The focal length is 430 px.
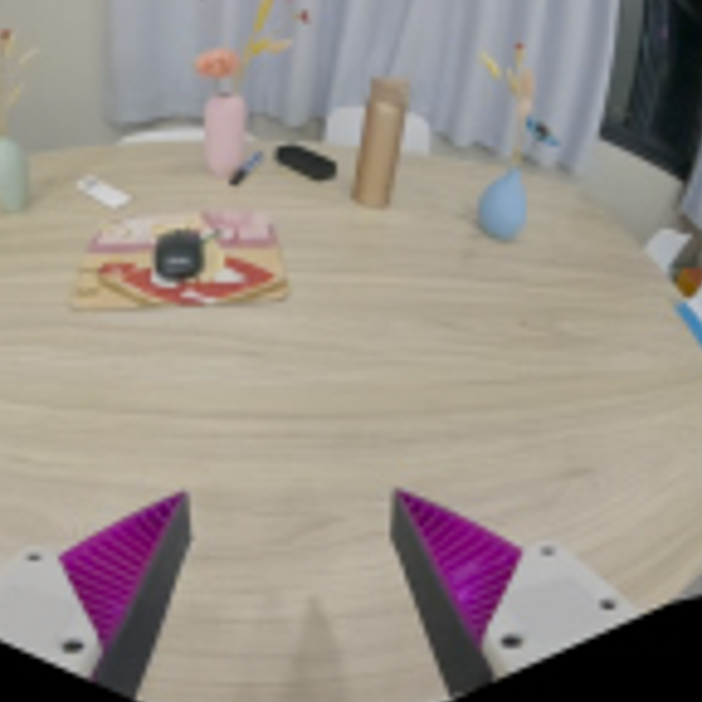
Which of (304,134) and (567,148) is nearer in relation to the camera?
(304,134)

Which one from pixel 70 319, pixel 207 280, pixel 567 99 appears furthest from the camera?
pixel 567 99

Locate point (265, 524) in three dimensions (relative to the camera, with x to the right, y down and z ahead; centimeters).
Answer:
(-6.0, 12.8, 29.2)

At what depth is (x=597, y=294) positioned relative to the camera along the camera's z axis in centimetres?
63.9

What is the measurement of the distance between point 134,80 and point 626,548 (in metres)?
1.450

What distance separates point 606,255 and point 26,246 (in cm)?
105.7

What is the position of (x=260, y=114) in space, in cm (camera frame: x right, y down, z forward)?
(-25.9, -73.4, 115.7)

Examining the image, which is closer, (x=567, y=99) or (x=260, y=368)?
(x=260, y=368)

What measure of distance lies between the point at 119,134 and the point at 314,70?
2.114 ft

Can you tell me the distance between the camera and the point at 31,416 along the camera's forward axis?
0.298m

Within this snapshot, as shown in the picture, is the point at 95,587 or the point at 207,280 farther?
the point at 207,280

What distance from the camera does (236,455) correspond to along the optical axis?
0.327m

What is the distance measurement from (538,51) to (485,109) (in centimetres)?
31.5

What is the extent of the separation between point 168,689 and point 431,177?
916mm

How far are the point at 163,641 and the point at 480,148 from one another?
5.355 ft

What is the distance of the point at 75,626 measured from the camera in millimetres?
61

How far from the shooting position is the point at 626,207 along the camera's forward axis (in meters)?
1.628

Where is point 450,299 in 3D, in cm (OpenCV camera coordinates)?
(12.9, -6.4, 53.3)

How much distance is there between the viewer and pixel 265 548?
10.96 inches

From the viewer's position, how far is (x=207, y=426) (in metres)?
0.339

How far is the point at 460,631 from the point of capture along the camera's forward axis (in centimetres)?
8.0

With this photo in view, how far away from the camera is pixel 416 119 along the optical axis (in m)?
1.224

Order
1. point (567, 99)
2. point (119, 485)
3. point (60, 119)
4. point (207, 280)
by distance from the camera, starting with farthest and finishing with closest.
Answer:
point (567, 99)
point (60, 119)
point (207, 280)
point (119, 485)
